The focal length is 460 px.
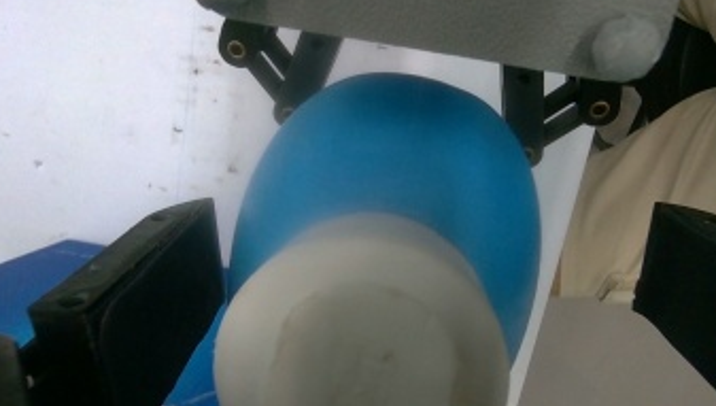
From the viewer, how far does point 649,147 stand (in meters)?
0.427

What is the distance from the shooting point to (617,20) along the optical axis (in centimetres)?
7.1

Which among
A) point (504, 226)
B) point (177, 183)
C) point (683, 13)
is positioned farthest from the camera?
point (683, 13)

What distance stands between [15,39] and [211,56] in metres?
0.150

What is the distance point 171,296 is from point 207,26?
0.300 m

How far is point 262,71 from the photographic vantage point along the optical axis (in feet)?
0.441

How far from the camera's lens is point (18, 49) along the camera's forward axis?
35.2 centimetres

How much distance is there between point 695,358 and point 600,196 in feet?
1.382

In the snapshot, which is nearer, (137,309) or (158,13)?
(137,309)

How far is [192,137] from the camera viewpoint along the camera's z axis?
35.3cm

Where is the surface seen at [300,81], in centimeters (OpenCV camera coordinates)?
(-1.6, -3.5, 13.1)

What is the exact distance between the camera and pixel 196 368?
0.805 ft

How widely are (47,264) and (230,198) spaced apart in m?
0.129

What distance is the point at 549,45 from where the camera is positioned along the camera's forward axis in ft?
0.251

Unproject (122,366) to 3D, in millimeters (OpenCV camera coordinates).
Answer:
(-34, 23, 68)

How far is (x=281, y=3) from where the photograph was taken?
80 mm

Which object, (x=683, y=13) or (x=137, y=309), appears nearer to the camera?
(x=137, y=309)
